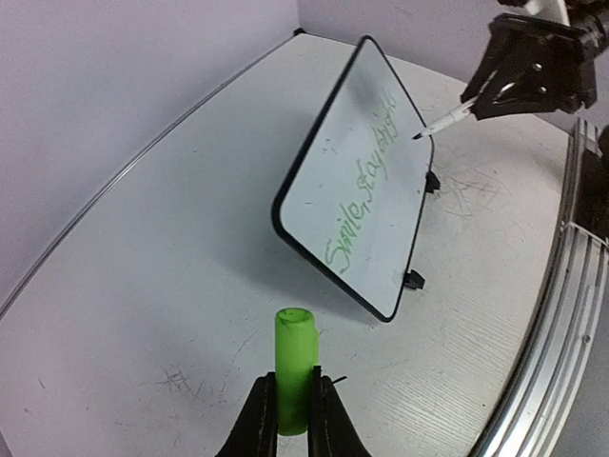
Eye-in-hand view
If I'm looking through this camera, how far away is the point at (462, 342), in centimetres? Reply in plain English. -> The point at (462, 342) lies at roughly 34.0 centimetres from the camera.
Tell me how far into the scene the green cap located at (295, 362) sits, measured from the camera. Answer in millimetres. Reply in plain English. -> The range from the camera to the green cap located at (295, 362) is 84 millimetres.
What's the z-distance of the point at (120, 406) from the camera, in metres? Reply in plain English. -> The z-distance from the camera to the point at (120, 406) is 0.342 metres.
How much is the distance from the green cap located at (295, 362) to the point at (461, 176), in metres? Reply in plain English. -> Between the green cap located at (295, 362) and the point at (461, 176), the distance is 0.477 metres.
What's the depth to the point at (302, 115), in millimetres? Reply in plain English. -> Relative to the camera, the point at (302, 115) sits at a depth of 578 millimetres.
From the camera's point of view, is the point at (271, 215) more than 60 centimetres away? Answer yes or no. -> No.
